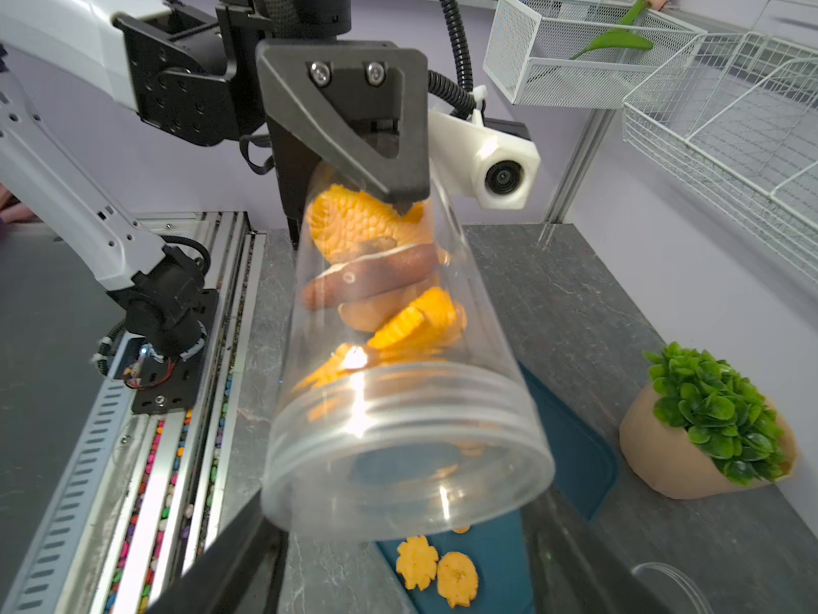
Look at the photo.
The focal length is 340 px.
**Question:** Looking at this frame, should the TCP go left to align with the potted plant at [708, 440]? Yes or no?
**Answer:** no

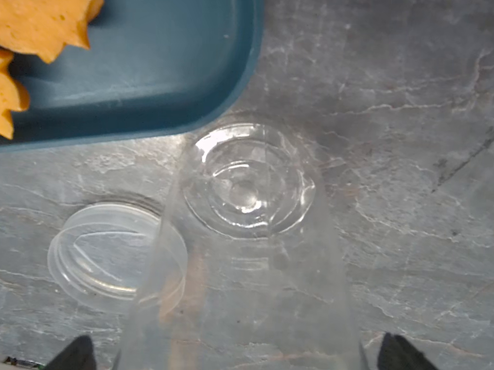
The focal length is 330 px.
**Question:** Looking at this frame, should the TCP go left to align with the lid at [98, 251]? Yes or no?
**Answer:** yes

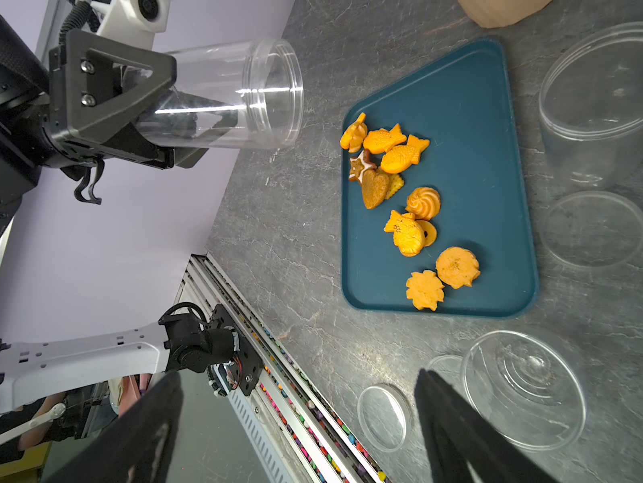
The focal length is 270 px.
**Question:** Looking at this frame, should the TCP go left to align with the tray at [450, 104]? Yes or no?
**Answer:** no

